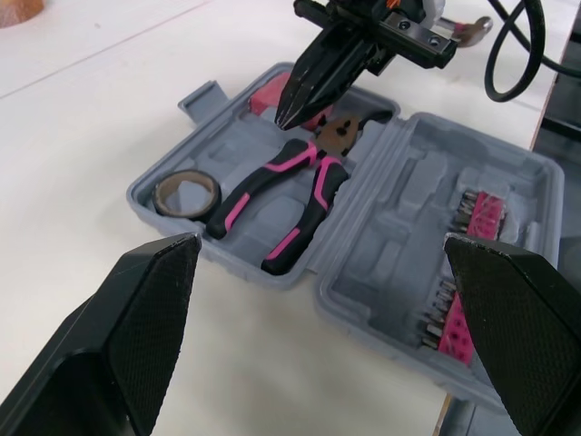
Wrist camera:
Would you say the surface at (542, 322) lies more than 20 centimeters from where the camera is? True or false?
False
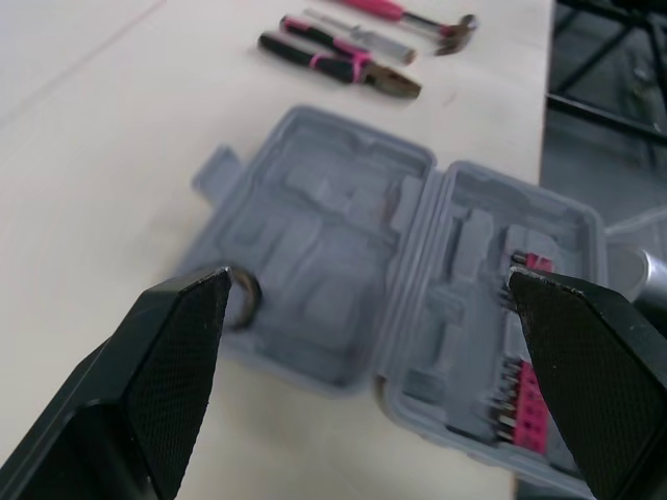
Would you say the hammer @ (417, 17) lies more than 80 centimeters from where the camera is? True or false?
False
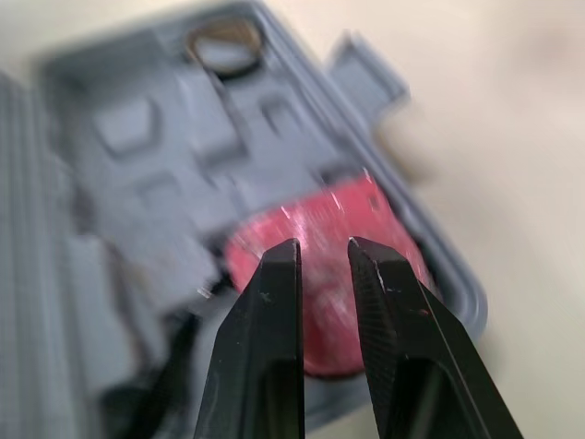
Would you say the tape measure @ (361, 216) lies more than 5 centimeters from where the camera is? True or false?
True
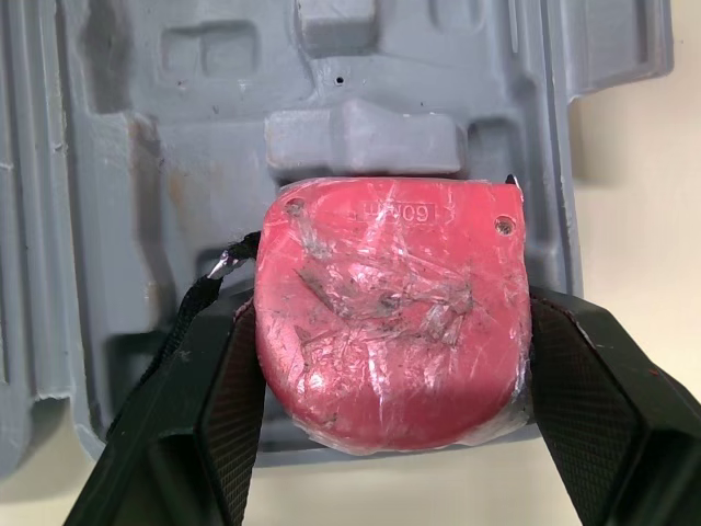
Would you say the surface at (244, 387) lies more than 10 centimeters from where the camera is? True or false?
False
